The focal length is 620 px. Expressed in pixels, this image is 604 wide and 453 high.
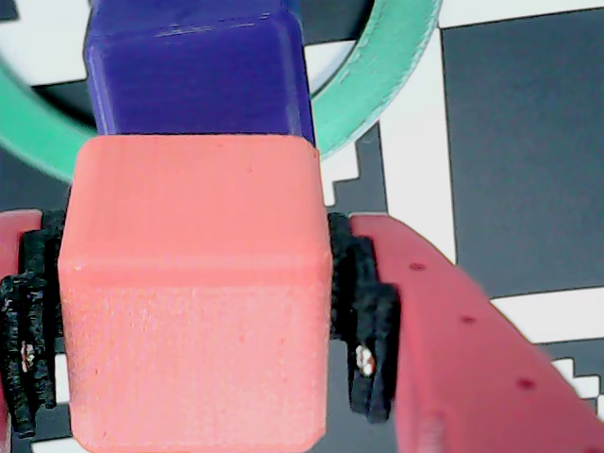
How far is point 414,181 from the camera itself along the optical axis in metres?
0.10

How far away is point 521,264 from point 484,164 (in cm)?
1.9

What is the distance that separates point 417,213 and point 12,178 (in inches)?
2.47

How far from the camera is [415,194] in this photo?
0.10 metres

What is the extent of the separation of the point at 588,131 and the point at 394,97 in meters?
0.03

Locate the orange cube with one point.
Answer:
(193, 302)

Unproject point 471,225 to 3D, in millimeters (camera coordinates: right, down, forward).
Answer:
(23, 0, 98)

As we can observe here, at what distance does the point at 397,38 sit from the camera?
0.09 m

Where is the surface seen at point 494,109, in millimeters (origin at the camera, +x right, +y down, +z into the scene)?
(26, -17, 92)

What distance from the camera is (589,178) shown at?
0.10m

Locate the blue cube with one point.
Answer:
(199, 79)

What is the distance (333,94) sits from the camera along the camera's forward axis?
8.9 cm

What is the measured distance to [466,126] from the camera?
92mm

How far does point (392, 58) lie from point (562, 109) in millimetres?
27

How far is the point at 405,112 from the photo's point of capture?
0.09m

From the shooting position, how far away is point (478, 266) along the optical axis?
0.10 metres
